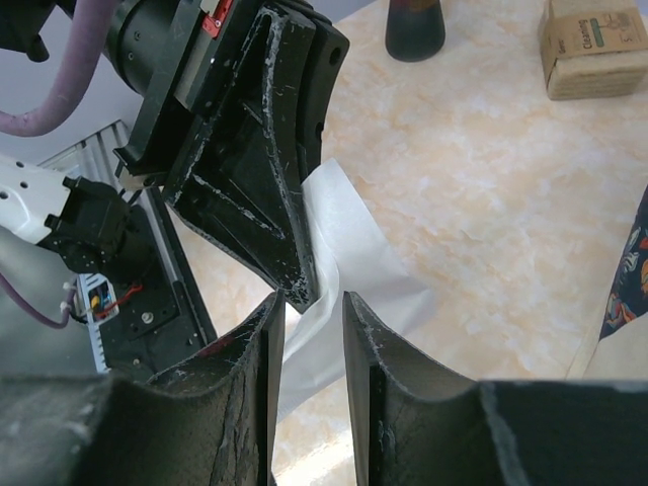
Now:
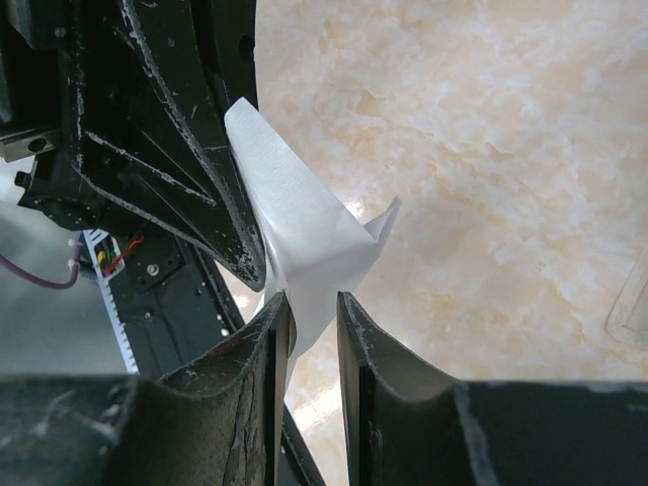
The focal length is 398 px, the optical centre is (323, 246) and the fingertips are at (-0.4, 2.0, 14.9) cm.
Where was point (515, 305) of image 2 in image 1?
[483, 371]
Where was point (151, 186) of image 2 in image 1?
[223, 224]
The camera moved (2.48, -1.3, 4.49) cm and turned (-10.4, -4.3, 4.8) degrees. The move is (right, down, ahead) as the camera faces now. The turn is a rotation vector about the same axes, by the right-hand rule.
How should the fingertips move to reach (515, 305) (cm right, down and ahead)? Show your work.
In image 1: (483, 371)
Lens distortion: small, but the point shifts too little to triangulate reliably
Estimated depth ≈ 33.9 cm
Right of the camera ≈ 16.5 cm
Down from the camera ≈ 5.1 cm
From the fingertips = (right, down, depth) − fingertips = (16.5, 5.1, 33.9) − (-0.4, 2.0, 14.9) = (16.9, 3.1, 19.0) cm
Is that point where the fingertips would close? no
